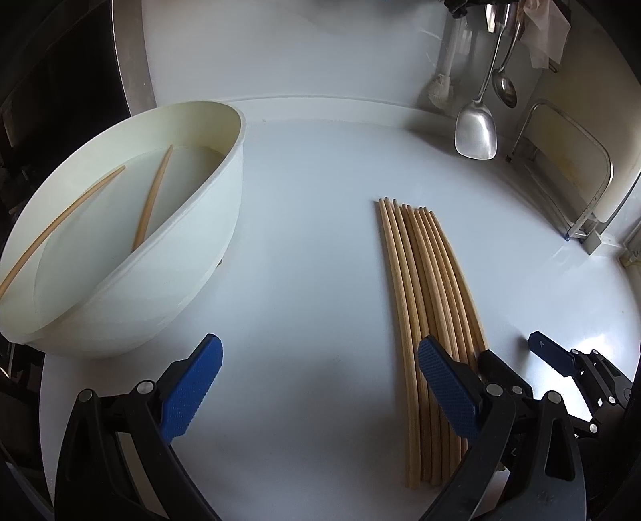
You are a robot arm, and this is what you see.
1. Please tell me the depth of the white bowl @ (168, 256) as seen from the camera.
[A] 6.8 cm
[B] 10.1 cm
B
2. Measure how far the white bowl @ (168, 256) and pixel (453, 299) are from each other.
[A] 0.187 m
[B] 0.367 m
A
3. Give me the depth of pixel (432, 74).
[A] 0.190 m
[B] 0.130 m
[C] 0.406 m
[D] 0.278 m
D
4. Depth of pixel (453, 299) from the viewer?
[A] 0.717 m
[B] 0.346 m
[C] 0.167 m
C
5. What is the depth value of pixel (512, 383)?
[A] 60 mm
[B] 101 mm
B
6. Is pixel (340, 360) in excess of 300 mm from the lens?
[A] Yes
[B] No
B
